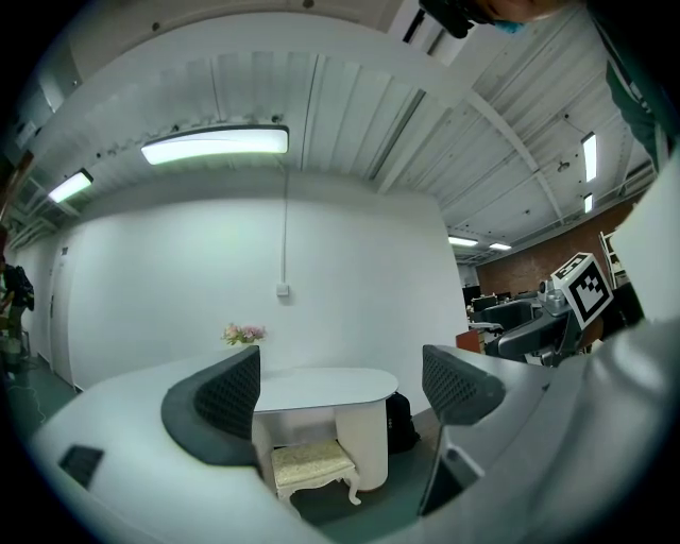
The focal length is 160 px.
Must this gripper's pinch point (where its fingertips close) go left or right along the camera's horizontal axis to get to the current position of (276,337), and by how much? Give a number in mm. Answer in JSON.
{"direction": "left", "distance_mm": 492}

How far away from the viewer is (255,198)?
1.327 metres

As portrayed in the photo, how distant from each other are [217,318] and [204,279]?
322 mm

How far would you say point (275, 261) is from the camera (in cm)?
122.4

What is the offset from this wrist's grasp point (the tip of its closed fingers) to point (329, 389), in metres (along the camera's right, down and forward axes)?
(-0.074, 0.551, 0.585)

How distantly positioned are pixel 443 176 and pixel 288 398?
8.755ft

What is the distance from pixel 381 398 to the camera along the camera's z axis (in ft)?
1.879

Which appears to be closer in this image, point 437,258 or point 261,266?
point 261,266

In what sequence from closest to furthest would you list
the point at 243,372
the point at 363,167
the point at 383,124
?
the point at 243,372, the point at 383,124, the point at 363,167

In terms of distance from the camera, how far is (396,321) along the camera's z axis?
136.1 cm

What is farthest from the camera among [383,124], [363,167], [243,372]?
[363,167]

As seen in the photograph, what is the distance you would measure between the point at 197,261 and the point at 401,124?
2118 millimetres

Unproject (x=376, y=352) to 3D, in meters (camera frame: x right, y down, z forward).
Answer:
(0.280, 0.689, 1.232)

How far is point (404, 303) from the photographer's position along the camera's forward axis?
4.699 ft

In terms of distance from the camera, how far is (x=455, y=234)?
3.277 metres

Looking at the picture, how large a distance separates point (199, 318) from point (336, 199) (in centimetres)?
160.9

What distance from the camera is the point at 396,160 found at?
1320mm

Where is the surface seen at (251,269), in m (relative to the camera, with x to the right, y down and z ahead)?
(-0.718, -0.001, 1.157)

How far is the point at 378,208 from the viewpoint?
167.5 centimetres

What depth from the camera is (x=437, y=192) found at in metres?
2.060

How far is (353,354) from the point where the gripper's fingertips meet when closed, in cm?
123.9

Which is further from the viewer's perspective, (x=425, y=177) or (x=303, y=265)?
(x=425, y=177)

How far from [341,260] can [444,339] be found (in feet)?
4.466

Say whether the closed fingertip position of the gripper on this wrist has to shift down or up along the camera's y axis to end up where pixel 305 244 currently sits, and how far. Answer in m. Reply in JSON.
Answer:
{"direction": "up", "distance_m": 0.263}

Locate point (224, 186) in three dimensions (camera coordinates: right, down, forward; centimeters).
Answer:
(-117.1, -82.5, 127.2)

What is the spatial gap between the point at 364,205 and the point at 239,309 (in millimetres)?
1518
